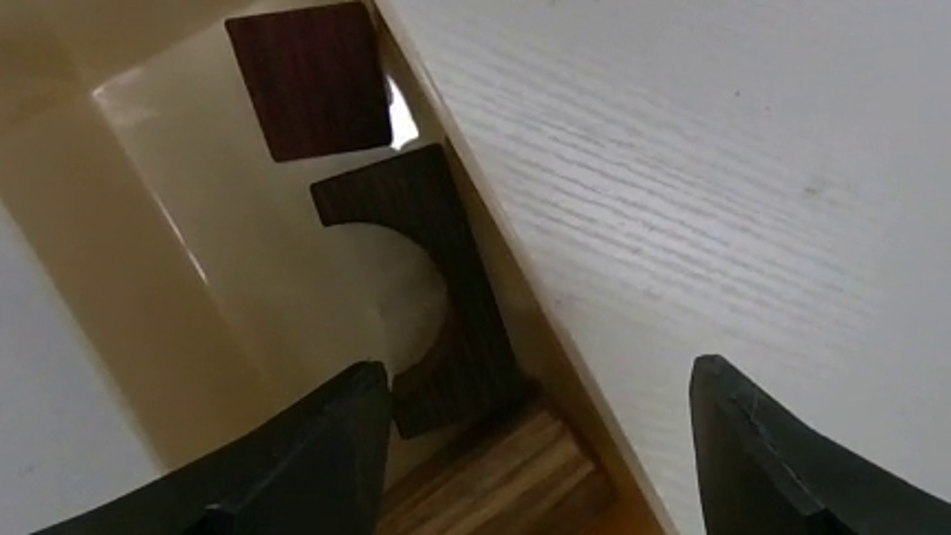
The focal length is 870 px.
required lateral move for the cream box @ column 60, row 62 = left
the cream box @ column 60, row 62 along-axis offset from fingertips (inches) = 3.2
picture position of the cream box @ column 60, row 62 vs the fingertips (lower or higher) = higher
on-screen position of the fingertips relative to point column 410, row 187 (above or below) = below
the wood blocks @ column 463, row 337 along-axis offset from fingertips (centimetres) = 3.3
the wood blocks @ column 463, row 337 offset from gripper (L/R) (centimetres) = 1.9 to the left
